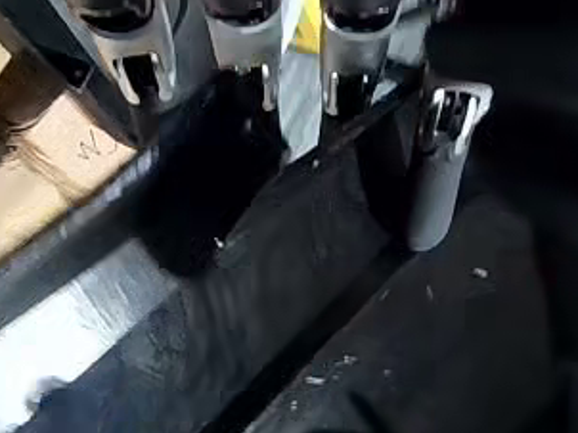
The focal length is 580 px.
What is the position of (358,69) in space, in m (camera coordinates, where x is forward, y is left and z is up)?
(0.152, -0.018, 0.036)

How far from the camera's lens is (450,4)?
0.073 meters

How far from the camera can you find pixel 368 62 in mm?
150

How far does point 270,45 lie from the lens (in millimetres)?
158

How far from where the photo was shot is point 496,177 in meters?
0.078

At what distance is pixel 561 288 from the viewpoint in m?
0.079

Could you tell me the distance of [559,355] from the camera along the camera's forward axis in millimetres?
88

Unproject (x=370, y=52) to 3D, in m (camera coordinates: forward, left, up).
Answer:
(0.147, -0.020, 0.039)

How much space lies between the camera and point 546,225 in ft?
0.241

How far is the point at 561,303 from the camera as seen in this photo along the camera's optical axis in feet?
0.265

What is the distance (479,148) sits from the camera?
8.0 cm
